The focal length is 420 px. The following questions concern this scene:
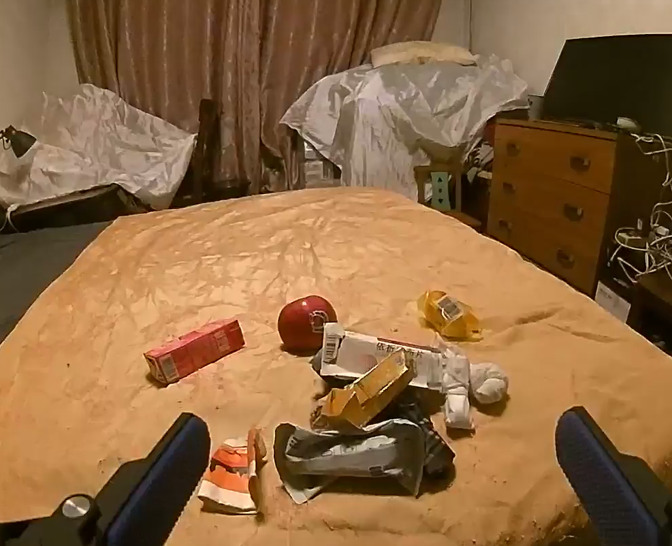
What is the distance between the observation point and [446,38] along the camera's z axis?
8.550ft

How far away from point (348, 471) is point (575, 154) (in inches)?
55.40

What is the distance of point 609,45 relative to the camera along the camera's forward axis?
53.88 inches

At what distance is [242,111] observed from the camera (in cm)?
241.8

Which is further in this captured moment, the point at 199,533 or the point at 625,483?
the point at 199,533

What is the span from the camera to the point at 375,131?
2.028 meters

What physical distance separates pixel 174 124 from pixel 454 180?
175.2cm

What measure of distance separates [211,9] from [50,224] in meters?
1.641

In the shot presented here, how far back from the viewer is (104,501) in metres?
0.075

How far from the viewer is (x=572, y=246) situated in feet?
4.413

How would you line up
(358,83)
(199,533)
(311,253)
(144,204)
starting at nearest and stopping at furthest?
(199,533)
(311,253)
(144,204)
(358,83)

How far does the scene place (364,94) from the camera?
81.65 inches

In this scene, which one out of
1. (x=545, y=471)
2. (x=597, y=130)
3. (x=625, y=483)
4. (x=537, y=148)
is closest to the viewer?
(x=625, y=483)

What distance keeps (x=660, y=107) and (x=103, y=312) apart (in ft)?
5.807

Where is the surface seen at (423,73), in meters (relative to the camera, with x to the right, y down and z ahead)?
(0.463, -1.132, 2.127)

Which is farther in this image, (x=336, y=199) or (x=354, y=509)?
(x=336, y=199)

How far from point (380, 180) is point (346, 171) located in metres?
0.184

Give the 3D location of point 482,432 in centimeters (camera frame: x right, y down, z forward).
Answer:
(14.2, 15.6, 37.1)

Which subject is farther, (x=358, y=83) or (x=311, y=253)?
(x=358, y=83)

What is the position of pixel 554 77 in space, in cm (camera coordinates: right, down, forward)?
(103.5, -98.8, 168.8)

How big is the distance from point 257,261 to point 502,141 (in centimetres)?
140.3

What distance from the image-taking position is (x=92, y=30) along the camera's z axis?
2072 millimetres

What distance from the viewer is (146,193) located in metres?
1.853
